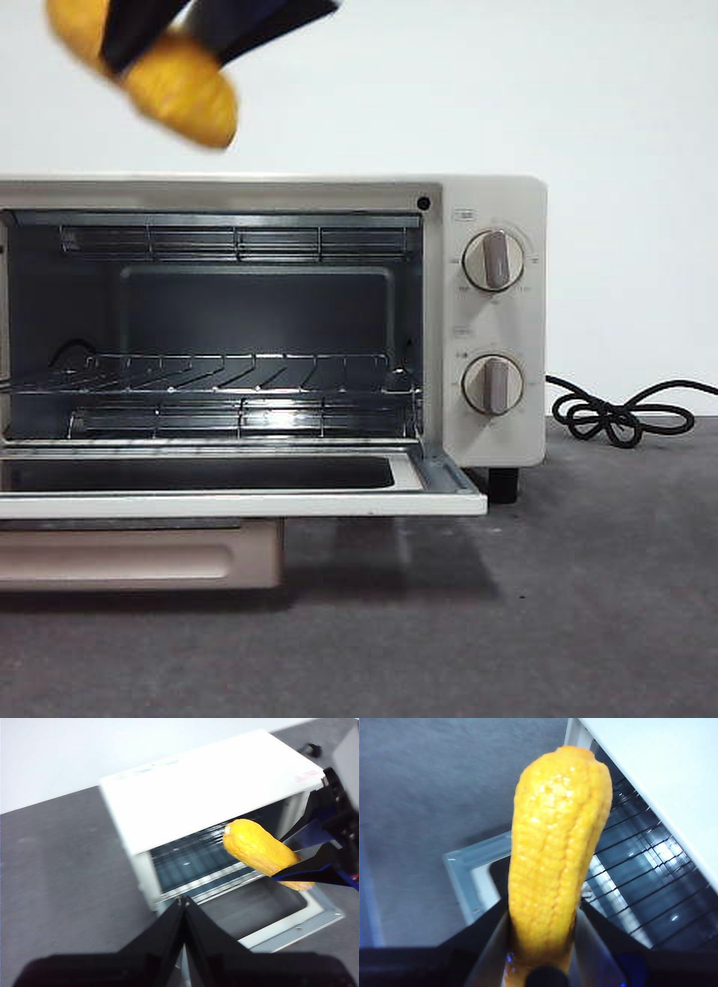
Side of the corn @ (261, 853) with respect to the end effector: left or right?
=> right
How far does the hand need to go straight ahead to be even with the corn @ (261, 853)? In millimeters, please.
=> 167 mm
